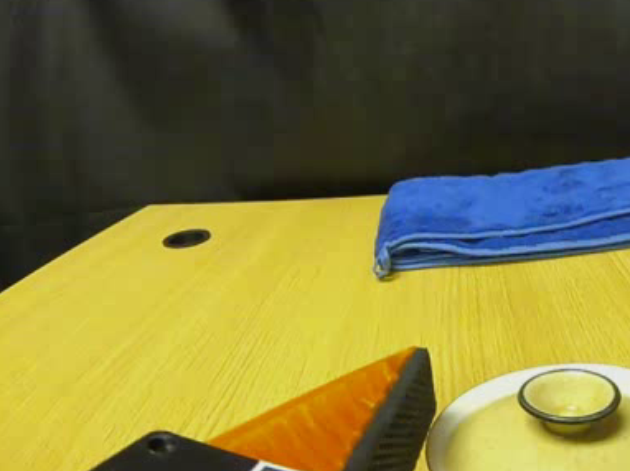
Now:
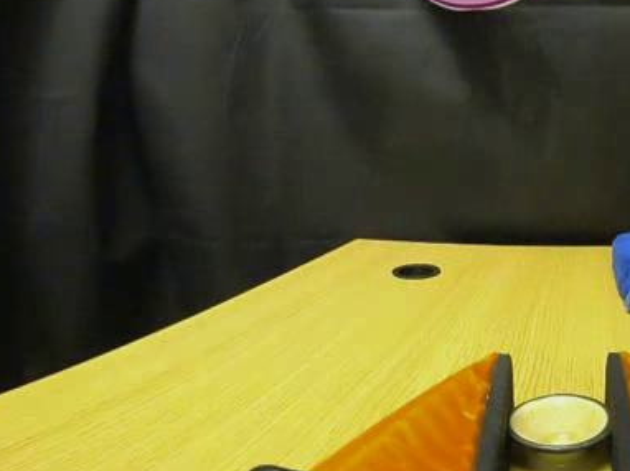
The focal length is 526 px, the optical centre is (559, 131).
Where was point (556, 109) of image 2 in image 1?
[322, 49]
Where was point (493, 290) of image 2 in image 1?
[253, 257]
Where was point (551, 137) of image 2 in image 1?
[319, 80]
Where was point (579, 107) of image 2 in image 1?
[346, 45]
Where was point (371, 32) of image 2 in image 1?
out of view
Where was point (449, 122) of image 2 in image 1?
[216, 73]
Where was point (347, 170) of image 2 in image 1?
[127, 135]
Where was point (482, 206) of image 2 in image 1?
[259, 161]
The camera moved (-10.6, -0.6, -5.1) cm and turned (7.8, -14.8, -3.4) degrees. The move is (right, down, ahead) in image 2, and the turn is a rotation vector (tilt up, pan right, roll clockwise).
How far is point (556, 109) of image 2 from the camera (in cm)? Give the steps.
In image 1: (322, 49)
Lens distortion: too large to triangulate
Depth ≈ 63.9 cm
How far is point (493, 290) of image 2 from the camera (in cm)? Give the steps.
In image 1: (253, 257)
Lens distortion: too large to triangulate
Depth ≈ 47.6 cm
